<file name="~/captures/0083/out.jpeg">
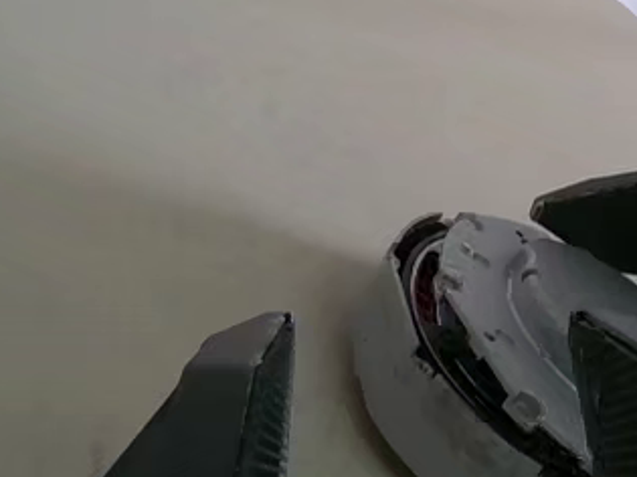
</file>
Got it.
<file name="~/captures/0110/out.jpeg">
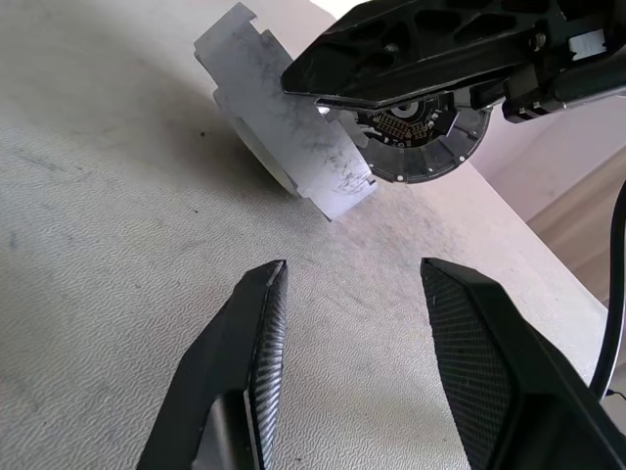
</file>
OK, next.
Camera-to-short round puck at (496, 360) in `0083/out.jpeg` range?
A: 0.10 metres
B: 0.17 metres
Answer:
B
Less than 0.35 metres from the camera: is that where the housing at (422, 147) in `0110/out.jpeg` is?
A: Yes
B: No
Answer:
A
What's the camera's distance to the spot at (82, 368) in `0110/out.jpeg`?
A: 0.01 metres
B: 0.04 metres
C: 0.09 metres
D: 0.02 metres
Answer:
C
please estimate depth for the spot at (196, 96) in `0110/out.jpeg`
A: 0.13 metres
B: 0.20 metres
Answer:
B
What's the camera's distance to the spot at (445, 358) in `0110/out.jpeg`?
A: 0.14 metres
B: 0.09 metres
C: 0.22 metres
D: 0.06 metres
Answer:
B
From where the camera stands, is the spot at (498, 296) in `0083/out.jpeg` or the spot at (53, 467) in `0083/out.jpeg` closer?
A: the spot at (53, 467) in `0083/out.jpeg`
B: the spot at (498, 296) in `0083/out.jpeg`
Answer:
A
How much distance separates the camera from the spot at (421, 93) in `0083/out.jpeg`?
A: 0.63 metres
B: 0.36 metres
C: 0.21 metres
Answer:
B
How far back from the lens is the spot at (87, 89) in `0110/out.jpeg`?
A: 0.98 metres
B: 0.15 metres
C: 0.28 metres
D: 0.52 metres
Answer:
B
